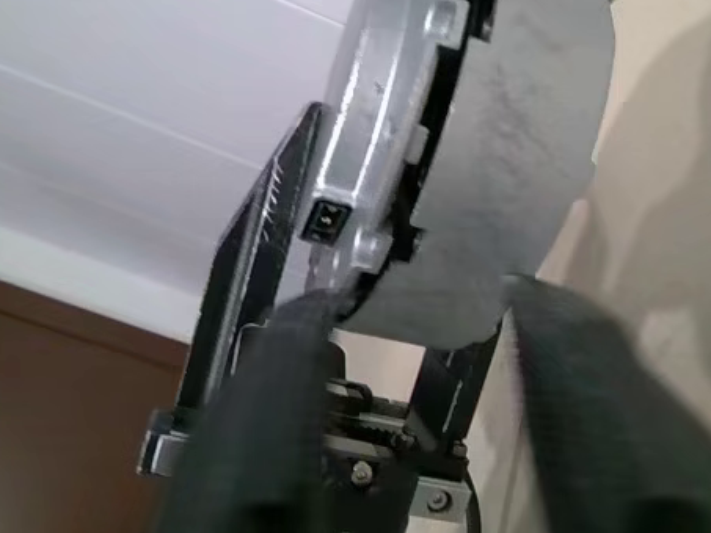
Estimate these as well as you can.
The spot at pixel (328, 366) appears at a camera distance of 79 mm.
The spot at pixel (388, 212) sits 95 mm from the camera.
The actual distance between the spot at pixel (520, 152) and the spot at pixel (528, 282) is close to 20 mm.
distance from the spot at pixel (529, 361) to the spot at pixel (328, 366) is roughly 26 mm
Looking at the spot at pixel (226, 251) and the spot at pixel (529, 361), what sits nearer the lens is the spot at pixel (529, 361).
The distance between the camera and the spot at pixel (520, 152) comes out to 92 mm.
